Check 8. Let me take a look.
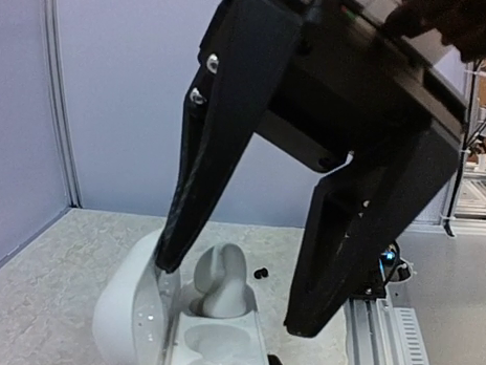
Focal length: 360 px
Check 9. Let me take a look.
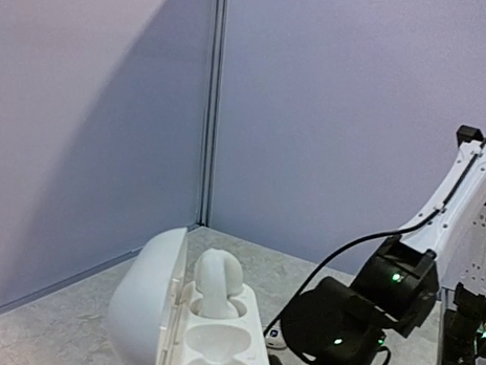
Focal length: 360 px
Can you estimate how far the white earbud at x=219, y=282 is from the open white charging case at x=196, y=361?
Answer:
It comes to 1.1 inches.
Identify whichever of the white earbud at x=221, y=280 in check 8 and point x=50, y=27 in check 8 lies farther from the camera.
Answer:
Point x=50, y=27 in check 8, by depth.
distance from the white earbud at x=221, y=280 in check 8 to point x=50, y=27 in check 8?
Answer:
Looks like 37.4 inches.
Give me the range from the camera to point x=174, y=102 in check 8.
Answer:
Roughly 32.5 inches.
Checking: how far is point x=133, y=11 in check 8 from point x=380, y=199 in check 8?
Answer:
I get 32.7 inches.
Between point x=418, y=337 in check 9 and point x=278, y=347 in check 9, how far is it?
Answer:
About 11.5 inches, straight-line.
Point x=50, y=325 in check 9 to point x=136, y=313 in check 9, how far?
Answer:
Around 23.5 inches.
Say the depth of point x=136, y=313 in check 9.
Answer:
2.7 inches or so.
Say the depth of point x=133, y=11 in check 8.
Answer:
Its depth is about 29.8 inches.
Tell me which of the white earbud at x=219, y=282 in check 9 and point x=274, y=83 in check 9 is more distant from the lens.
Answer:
Point x=274, y=83 in check 9, I'd say.
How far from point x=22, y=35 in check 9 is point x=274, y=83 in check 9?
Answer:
Straight line: 25.1 inches.
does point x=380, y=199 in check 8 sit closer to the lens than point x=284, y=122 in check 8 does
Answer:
Yes.
